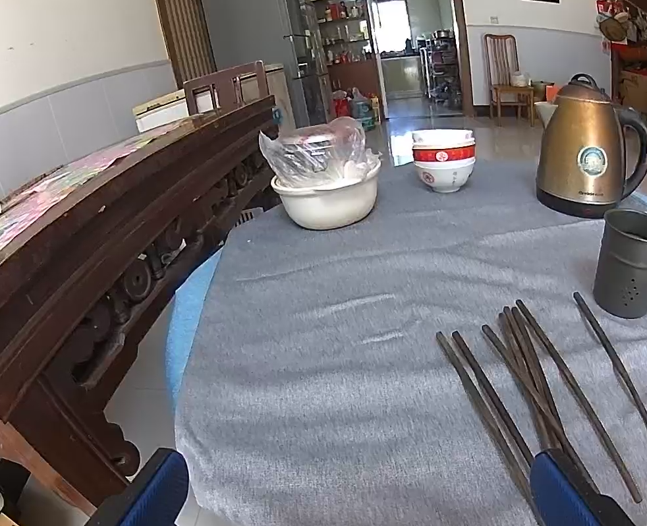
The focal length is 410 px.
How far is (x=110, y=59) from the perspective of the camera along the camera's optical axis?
5.633 ft

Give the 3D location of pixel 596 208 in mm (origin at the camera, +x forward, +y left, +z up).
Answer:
(546, -434, 108)

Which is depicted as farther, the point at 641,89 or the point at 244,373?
the point at 641,89

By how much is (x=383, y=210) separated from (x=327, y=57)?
4.222m

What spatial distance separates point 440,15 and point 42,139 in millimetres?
4476

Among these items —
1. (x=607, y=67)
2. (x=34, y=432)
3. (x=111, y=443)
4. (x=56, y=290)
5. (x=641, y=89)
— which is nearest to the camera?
(x=34, y=432)

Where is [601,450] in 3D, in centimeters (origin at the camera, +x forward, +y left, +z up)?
(23.3, -21.5, -13.6)

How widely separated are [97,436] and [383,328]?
0.358 m

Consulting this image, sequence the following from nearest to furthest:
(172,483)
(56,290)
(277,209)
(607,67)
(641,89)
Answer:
(172,483) < (56,290) < (277,209) < (641,89) < (607,67)

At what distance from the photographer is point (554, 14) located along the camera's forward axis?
347.3 centimetres

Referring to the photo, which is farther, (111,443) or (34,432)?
(111,443)

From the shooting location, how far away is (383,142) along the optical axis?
12.062ft

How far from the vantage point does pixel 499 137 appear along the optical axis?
11.204 feet

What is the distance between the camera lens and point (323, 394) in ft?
1.142

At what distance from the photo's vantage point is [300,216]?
65.6 cm

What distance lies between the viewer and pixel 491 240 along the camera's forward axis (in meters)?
0.536

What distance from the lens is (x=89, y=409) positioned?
39.1 cm

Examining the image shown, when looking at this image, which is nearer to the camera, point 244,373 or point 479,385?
point 479,385

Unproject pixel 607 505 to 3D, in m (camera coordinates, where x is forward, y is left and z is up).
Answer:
(0.058, -0.060, -0.048)

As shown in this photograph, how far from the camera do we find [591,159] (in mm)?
518

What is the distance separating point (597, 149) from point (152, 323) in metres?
0.716

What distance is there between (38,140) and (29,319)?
1.419 meters

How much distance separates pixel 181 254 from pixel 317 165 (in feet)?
0.855
